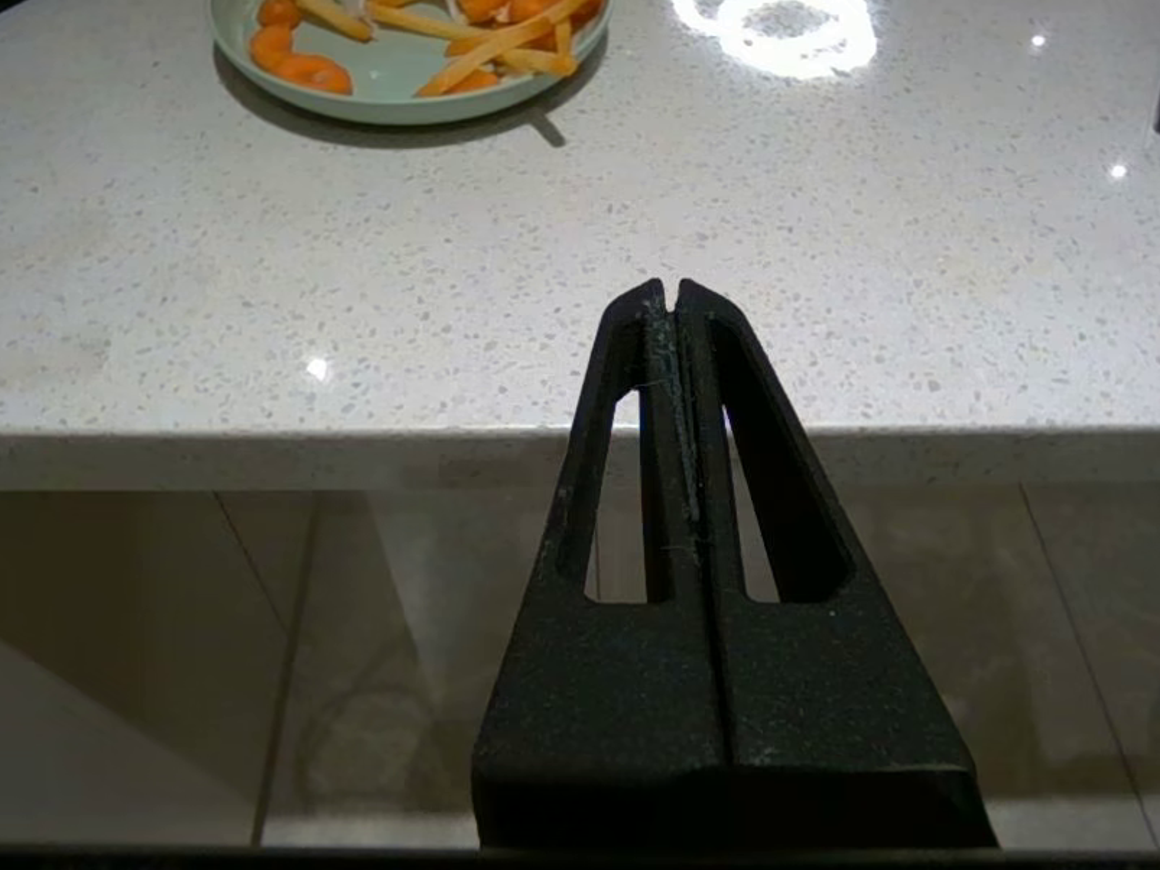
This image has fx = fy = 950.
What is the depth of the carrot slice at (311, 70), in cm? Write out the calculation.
Actual size ≈ 3.4 cm
Endpoints: (281, 61), (352, 82)
Apparent size = sqrt((352 - 281)^2 + (82 - 61)^2) = 74 px
Distance = focal length * actual size / apparent size = 950 * 3.4 / 74 = 43.6 cm
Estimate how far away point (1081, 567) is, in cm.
126.4
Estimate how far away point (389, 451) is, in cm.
32.6
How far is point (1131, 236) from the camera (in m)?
0.403
